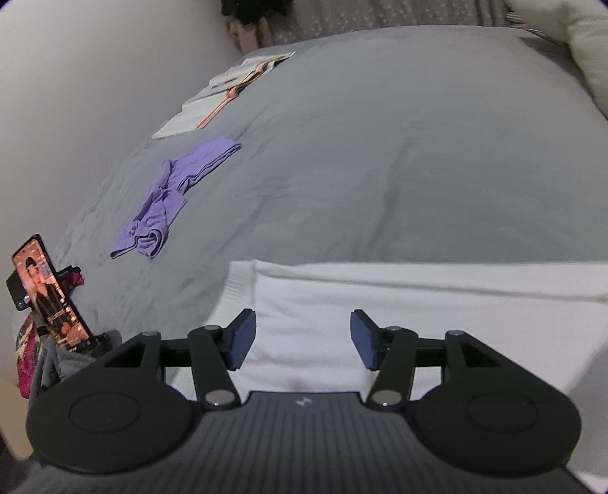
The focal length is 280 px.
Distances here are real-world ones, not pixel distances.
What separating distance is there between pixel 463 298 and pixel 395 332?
15.4 centimetres

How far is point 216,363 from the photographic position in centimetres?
7.3

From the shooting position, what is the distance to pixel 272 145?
493 mm

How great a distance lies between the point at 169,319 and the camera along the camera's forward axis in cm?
31.5

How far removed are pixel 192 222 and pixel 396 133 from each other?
348mm

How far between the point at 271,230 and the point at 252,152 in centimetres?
23.0

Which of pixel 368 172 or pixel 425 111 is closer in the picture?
pixel 368 172

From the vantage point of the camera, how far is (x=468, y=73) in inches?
18.39

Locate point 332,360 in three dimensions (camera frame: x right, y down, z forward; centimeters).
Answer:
(2.2, 9.3, 22.1)

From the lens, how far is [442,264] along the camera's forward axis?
0.238 metres

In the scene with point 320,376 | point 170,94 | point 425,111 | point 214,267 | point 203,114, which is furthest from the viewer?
point 170,94

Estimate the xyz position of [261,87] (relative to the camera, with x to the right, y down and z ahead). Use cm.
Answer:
(-14.4, -52.1, 80.7)

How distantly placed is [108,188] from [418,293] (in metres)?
0.956

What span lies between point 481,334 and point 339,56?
36.42 inches

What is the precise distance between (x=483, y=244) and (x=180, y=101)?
6.550 feet

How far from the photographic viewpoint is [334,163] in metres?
0.390

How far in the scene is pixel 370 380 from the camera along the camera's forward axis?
199 mm

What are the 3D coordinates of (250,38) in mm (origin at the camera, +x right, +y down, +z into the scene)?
(-440, -1687, 1789)

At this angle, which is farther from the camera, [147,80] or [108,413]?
[147,80]

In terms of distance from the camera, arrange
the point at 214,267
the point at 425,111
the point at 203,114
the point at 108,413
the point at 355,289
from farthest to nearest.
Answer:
1. the point at 203,114
2. the point at 425,111
3. the point at 214,267
4. the point at 355,289
5. the point at 108,413

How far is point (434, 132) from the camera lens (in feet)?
1.195

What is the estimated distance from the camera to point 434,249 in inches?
9.92

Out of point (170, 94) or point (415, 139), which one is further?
point (170, 94)
